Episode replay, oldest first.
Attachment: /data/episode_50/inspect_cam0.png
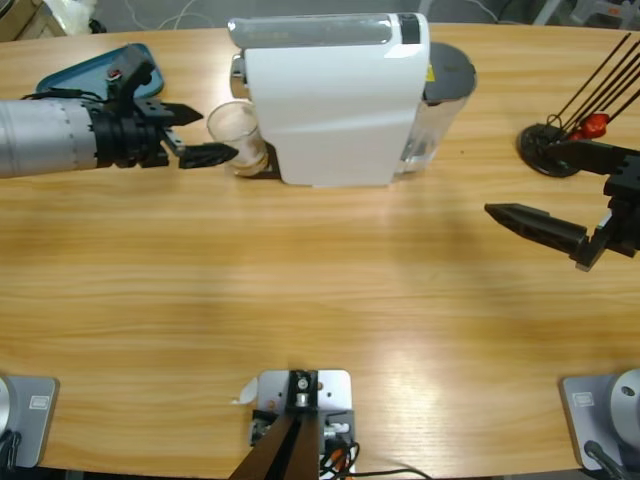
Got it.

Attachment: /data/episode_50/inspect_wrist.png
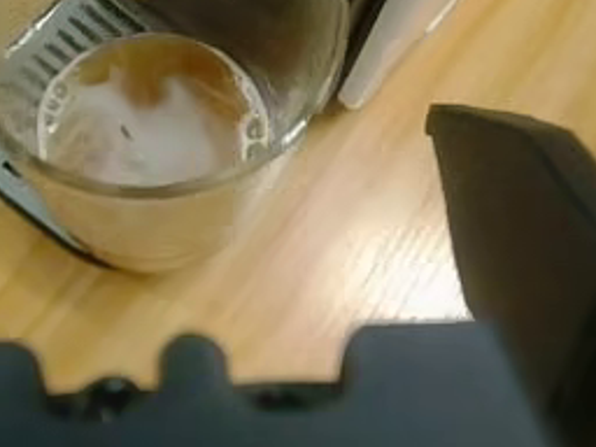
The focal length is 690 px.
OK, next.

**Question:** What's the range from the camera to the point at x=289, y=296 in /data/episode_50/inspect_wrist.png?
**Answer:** Close to 219mm.

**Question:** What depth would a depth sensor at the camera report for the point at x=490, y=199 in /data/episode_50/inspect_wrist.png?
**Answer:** It's 109mm away.

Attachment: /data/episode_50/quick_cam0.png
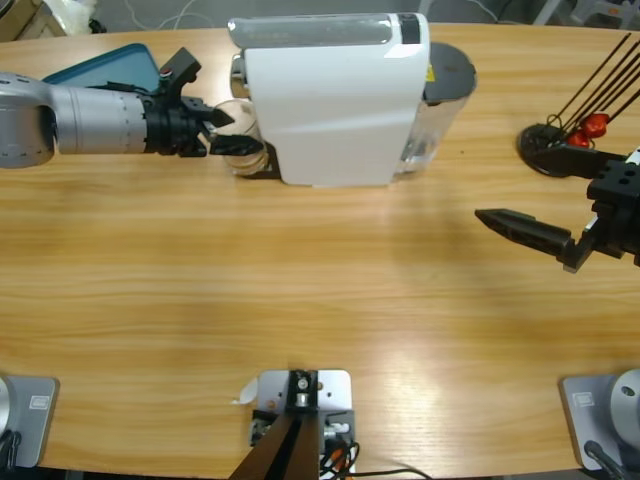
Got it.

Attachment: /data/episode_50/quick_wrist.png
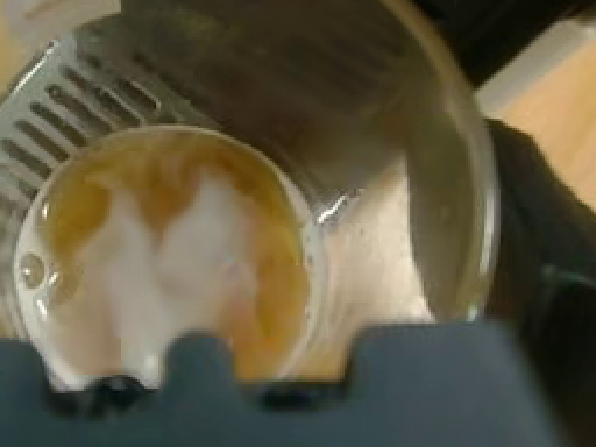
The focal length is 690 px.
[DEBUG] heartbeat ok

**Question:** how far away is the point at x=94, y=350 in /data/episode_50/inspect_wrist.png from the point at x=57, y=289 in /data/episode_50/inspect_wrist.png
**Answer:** Estimated: 22mm.

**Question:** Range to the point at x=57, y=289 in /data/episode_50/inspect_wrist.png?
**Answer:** Roughly 205mm from the viewpoint.

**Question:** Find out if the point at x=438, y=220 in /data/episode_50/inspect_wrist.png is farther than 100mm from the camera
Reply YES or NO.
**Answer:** YES.

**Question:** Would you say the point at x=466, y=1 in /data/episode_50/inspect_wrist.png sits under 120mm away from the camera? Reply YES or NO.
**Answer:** NO.

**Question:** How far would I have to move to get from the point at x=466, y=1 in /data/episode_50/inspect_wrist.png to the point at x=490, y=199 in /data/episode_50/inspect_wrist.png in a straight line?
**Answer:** It's about 173mm.

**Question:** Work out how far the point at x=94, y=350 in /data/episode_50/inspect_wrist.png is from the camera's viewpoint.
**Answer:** Its depth is about 203mm.

